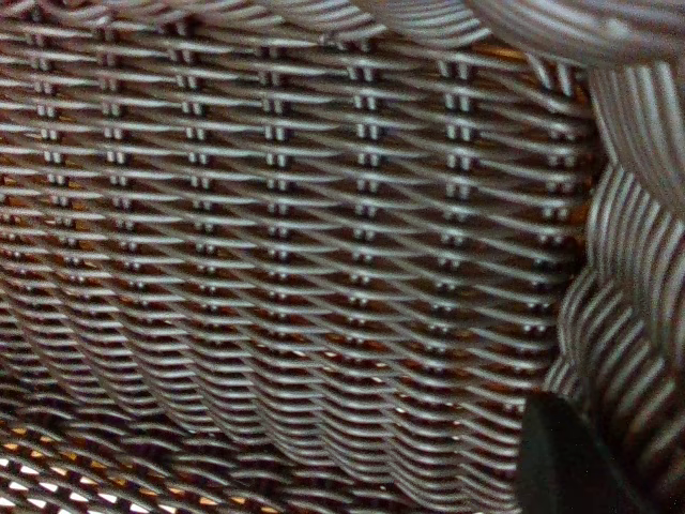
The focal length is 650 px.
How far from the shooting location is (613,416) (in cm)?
12.0

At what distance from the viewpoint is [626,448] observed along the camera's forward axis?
0.394ft

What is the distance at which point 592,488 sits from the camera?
0.092 meters

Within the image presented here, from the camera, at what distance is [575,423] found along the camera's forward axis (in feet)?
0.366

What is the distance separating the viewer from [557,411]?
4.41 inches

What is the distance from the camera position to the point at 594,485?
92 mm

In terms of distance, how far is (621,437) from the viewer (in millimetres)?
122

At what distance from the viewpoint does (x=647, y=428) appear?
11.2 centimetres

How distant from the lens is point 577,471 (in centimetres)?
9.6
